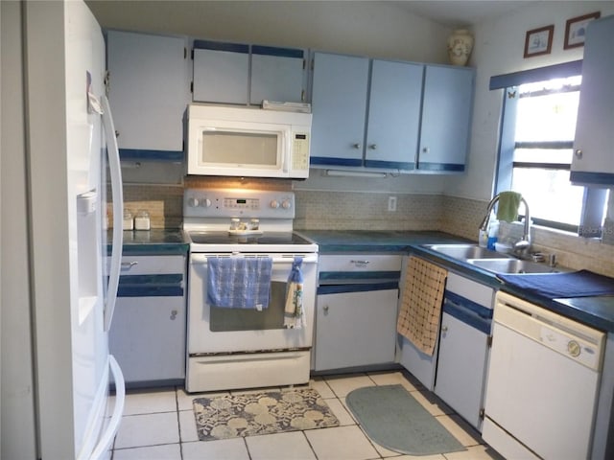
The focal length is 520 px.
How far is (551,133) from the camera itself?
120 inches

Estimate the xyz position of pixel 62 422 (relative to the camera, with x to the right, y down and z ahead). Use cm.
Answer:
(-60, 47, 128)

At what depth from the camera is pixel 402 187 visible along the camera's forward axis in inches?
153

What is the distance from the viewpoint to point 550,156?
10.0ft

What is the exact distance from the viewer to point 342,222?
3.74 m

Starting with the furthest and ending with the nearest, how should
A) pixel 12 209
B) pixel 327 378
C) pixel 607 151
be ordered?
pixel 327 378
pixel 607 151
pixel 12 209

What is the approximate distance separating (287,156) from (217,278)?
84 centimetres

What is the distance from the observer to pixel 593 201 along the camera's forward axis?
2699 mm

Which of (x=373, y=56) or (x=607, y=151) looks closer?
(x=607, y=151)

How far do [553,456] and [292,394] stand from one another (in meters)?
1.43

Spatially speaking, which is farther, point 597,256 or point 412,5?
point 412,5

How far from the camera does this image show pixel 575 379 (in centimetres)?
199

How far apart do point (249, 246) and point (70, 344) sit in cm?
168

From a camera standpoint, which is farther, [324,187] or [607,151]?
[324,187]

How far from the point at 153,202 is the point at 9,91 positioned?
223cm

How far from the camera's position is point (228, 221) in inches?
132

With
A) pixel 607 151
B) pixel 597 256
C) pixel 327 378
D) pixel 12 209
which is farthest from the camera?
pixel 327 378

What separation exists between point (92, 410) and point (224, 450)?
1.08m

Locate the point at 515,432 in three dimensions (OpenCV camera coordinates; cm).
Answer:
(92, 89, 230)

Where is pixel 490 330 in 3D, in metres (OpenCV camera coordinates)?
(0.88, 0.48, 2.50)

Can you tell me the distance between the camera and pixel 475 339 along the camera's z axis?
2607 mm

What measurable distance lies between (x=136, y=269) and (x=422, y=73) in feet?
7.13

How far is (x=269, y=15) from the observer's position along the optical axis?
341 cm
